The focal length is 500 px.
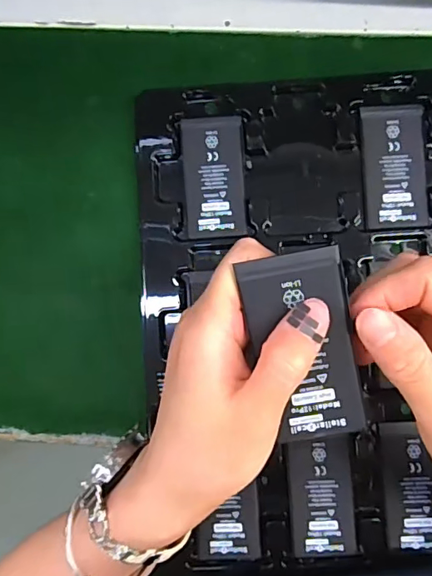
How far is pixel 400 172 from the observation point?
13.28 inches

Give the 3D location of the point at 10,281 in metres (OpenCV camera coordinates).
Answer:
(-0.152, -0.005, 0.378)

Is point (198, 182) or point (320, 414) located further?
point (198, 182)

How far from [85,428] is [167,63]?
272mm

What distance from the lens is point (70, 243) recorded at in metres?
0.38

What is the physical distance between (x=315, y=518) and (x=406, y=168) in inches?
9.64

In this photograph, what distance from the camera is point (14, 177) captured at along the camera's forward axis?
0.38 metres

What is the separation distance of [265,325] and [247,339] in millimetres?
11

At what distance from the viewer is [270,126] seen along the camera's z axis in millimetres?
347

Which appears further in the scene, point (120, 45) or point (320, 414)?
point (120, 45)

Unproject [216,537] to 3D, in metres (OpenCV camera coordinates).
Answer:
(0.001, 0.167, 0.342)

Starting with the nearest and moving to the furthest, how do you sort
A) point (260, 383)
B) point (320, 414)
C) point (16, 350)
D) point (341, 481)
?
1. point (260, 383)
2. point (320, 414)
3. point (341, 481)
4. point (16, 350)

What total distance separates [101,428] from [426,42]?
359 mm

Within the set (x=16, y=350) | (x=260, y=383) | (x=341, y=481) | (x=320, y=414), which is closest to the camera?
(x=260, y=383)

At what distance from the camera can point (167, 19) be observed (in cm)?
36.1

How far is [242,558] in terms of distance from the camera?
1.124ft

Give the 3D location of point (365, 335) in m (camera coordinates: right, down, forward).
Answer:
(0.062, 0.020, 0.205)

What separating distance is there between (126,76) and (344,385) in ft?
0.93

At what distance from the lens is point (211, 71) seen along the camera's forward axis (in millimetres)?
363

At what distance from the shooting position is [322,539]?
1.102ft

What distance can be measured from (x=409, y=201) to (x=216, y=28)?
18.7 centimetres

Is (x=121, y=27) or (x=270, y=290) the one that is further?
(x=121, y=27)

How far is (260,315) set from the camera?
0.21 m
